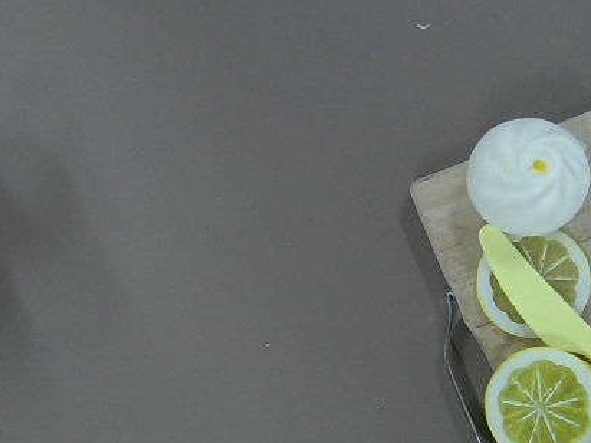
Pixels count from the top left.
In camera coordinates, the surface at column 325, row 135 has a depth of 382 mm.
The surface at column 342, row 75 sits 385 mm from the camera.
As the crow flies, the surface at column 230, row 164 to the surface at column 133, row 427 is 160 mm.
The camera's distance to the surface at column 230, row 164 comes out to 387 mm.
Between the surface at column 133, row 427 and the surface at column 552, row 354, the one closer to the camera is the surface at column 552, row 354.
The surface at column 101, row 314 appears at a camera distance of 387 mm.
